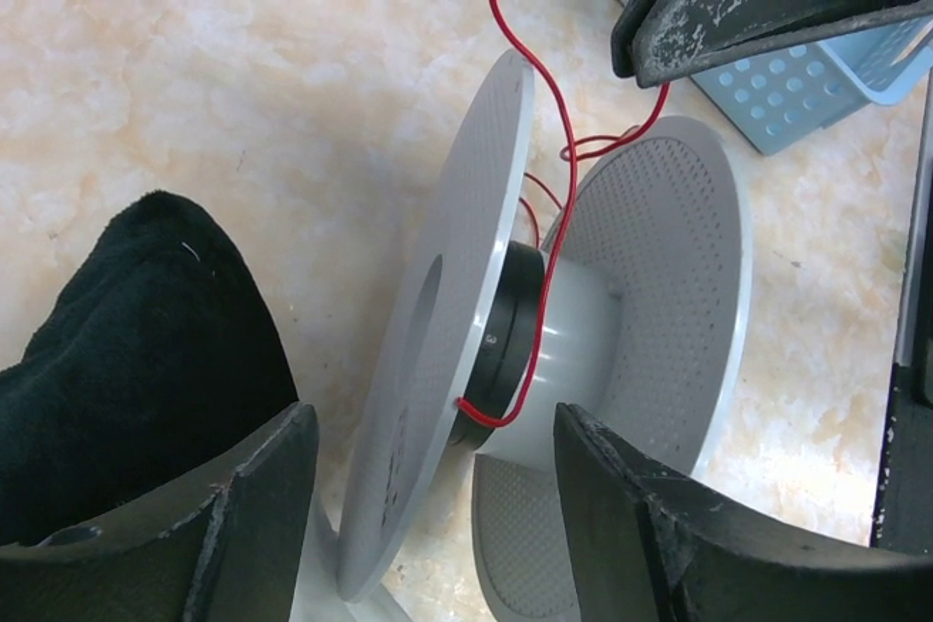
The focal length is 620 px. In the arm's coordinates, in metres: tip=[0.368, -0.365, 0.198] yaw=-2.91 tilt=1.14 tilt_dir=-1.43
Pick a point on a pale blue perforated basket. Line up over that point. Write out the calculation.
Pale blue perforated basket: at (787, 91)
Where the gripper would land: (435, 421)
Error right in the picture: about 0.242 m
Error up in the picture: about 0.223 m
Picture right, in the arm's axes = (cos(yaw), sin(yaw)) = (cos(-2.91), sin(-2.91)) = (-0.973, -0.230)
Picture up, in the arm's axes = (-sin(yaw), cos(yaw)) = (0.230, -0.973)
Move = error right * picture right + error up * picture up = 0.242 * (-0.973, -0.230) + 0.223 * (0.230, -0.973) = (-0.184, -0.273) m
Goal = tip + move = (0.368, -0.365) + (-0.184, -0.273) = (0.184, -0.638) m
Length of the move = sqrt((-0.184)^2 + (-0.273)^2) = 0.329 m
Lined up before the move (within 0.02 m)? 0.329 >= 0.02, so no
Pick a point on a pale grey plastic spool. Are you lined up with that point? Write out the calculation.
Pale grey plastic spool: at (657, 231)
Where the gripper would land: (435, 421)
Error right in the picture: about 0.076 m
Error up in the picture: about 0.065 m
Picture right, in the arm's axes = (cos(yaw), sin(yaw)) = (cos(-2.91), sin(-2.91)) = (-0.973, -0.230)
Picture up, in the arm's axes = (-sin(yaw), cos(yaw)) = (0.230, -0.973)
Move = error right * picture right + error up * picture up = 0.076 * (-0.973, -0.230) + 0.065 * (0.230, -0.973) = (-0.059, -0.081) m
Goal = tip + move = (0.368, -0.365) + (-0.059, -0.081) = (0.309, -0.446) m
Length of the move = sqrt((-0.059)^2 + (-0.081)^2) = 0.100 m
Lined up (within 0.02 m)? 0.100 >= 0.02, so no
